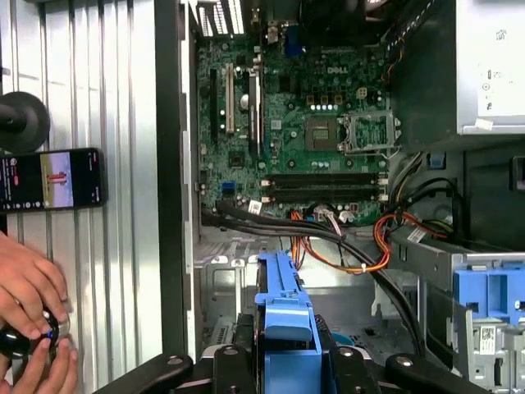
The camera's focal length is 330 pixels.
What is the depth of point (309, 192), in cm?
42.2
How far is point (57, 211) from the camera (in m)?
0.45
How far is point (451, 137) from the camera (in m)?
0.29
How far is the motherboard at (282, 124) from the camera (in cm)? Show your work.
Actual span: about 24.9 cm
Opposite edges: (199, 116), (395, 136)
Span in the image = sqrt((395 - 199)^2 + (136 - 116)^2) = 197 px
Depth = focal length * actual span / span in the image = 330 * 24.9 / 197 = 41.7 cm
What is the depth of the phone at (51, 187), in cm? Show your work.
Actual span: about 7.7 cm
Opposite edges: (49, 152), (53, 209)
Span in the image = sqrt((53 - 49)^2 + (209 - 152)^2) = 57 px
Depth = focal length * actual span / span in the image = 330 * 7.7 / 57 = 44.6 cm
